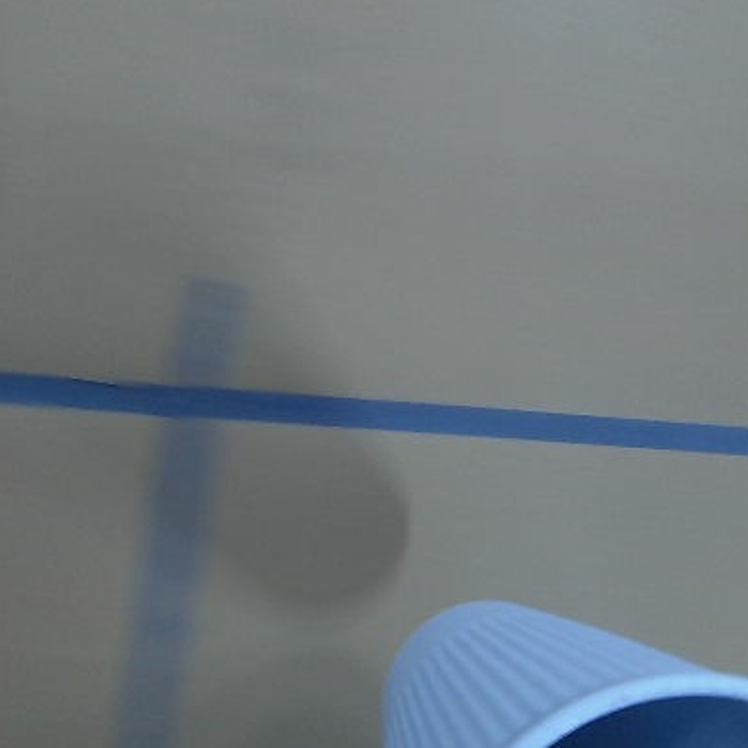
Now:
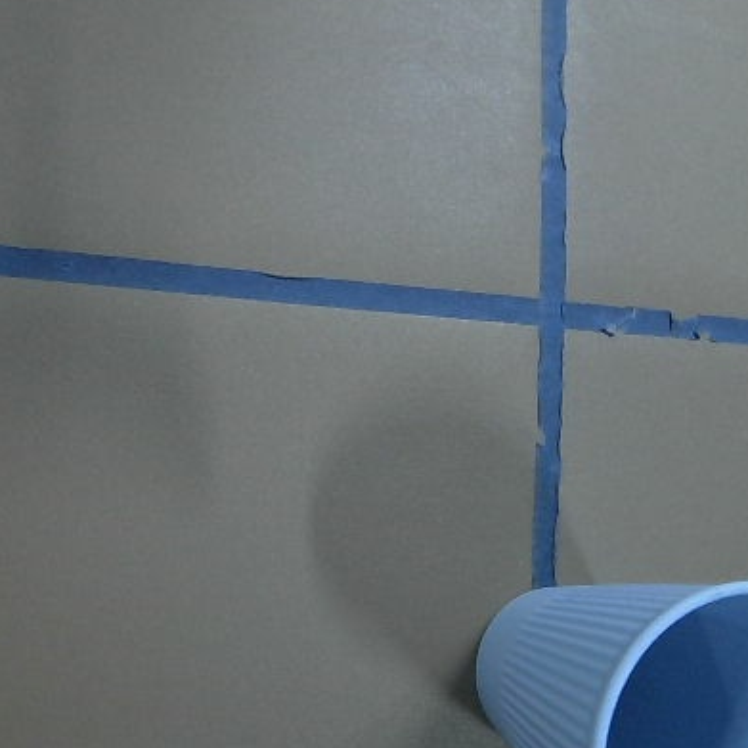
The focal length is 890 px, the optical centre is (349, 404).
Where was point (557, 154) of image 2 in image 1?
out of view
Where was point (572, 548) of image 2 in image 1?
out of view
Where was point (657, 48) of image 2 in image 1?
out of view
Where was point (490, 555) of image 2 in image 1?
out of view
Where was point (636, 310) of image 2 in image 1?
out of view
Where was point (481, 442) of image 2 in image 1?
out of view
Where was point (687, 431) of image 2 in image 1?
out of view
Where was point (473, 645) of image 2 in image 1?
out of view
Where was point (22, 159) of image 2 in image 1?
out of view
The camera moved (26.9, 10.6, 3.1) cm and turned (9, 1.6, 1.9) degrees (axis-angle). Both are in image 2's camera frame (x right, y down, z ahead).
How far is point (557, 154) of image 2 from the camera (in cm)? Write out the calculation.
In image 1: out of view, so can't triangulate
Depth ≈ 32.6 cm
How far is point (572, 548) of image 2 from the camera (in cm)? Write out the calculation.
In image 1: out of view, so can't triangulate
Depth ≈ 31.4 cm
